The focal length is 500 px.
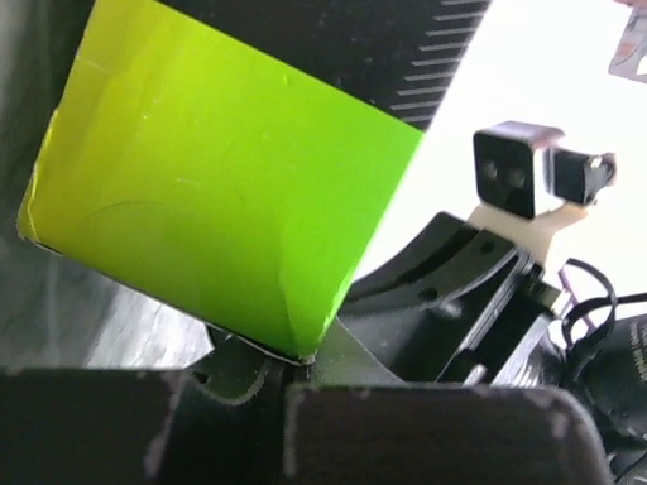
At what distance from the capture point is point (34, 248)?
0.319 ft

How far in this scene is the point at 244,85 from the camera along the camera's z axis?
77mm

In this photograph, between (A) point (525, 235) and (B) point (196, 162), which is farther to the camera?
(A) point (525, 235)

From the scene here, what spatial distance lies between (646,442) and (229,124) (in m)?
0.290

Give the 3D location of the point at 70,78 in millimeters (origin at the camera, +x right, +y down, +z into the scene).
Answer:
(-41, -26, 79)

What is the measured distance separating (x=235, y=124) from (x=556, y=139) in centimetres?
19.3

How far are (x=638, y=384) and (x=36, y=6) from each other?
0.874 ft

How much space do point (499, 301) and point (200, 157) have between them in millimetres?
171

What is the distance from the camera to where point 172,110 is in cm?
7.9

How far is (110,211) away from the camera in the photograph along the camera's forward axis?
82 mm

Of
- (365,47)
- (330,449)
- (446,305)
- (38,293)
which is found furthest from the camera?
(446,305)

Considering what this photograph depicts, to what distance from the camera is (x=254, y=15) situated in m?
0.075

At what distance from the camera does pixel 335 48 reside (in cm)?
7.5

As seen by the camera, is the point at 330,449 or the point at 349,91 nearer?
the point at 330,449

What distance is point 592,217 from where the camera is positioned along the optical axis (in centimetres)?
23.0

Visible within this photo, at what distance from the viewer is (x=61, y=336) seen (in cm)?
11.3

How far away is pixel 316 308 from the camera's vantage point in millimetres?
86

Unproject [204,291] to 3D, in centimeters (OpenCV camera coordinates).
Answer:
(-2.1, 0.8, 8.6)

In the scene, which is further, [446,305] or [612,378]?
[612,378]

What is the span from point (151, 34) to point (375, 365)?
0.064 m

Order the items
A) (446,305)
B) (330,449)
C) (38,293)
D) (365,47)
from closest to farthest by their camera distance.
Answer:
(330,449)
(365,47)
(38,293)
(446,305)

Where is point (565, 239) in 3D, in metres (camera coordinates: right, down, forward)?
(0.111, -0.001, 0.225)

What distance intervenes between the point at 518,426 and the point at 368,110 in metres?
0.056
